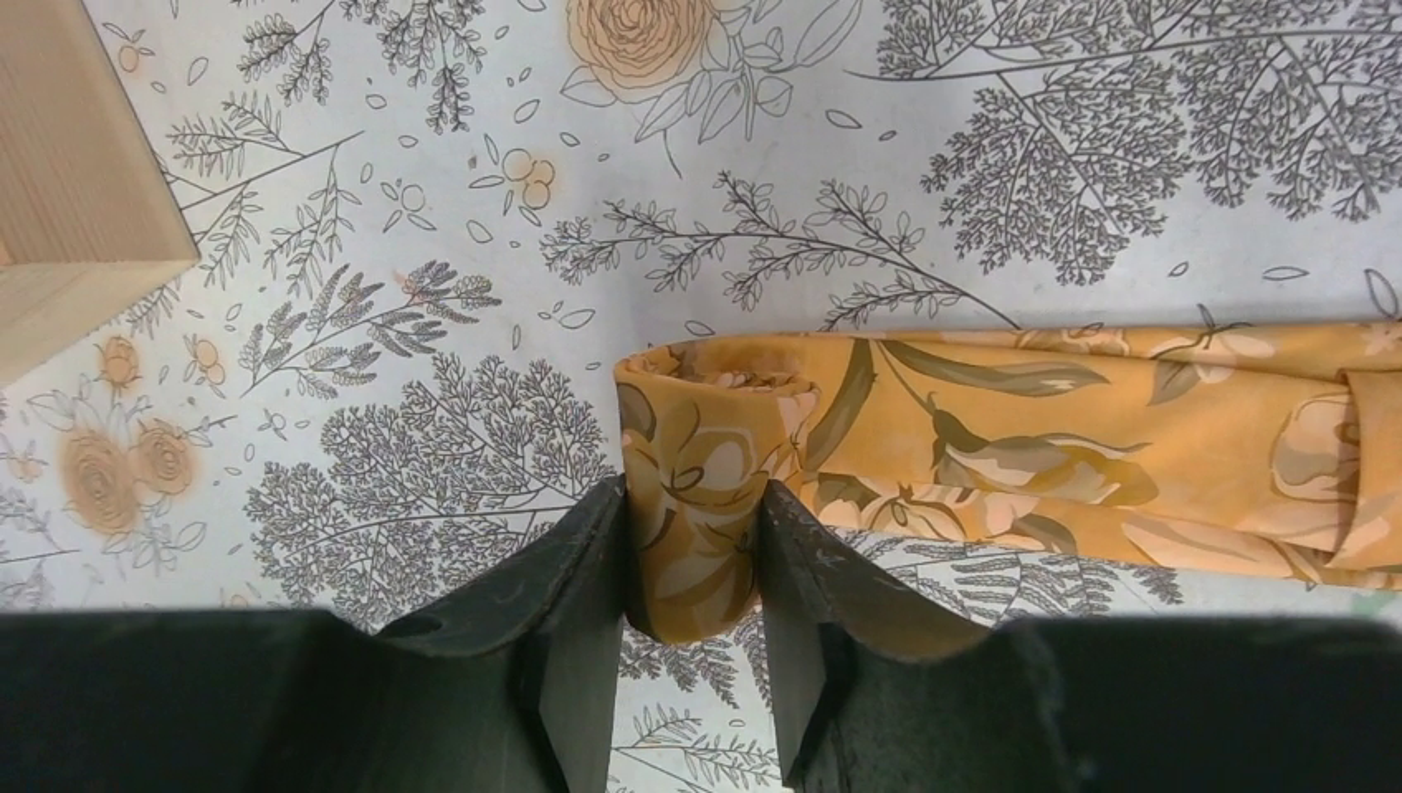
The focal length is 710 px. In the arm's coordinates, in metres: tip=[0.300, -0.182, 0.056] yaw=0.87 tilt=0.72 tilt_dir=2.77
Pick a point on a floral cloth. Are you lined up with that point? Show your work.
Floral cloth: pixel (1171, 446)
Spot straight below the gripper: (693, 493)
Gap right in the picture ≈ 0.099 m
Gap up in the picture ≈ 0.007 m
Picture right, in the arm's axes = (cos(yaw), sin(yaw)) = (cos(0.87), sin(0.87)) = (0.645, 0.764)
Picture up, in the arm's axes = (-sin(yaw), cos(yaw)) = (-0.764, 0.645)
Move = gap right × picture right + gap up × picture up = 0.099 × (0.645, 0.764) + 0.007 × (-0.764, 0.645) = (0.059, 0.080) m
New position = tip + move = (0.300, -0.182) + (0.059, 0.080) = (0.359, -0.102) m
Length of the move = √(0.059² + 0.080²) = 0.099 m
Lined up (within 0.02 m)? 0.099 ≥ 0.02, so no
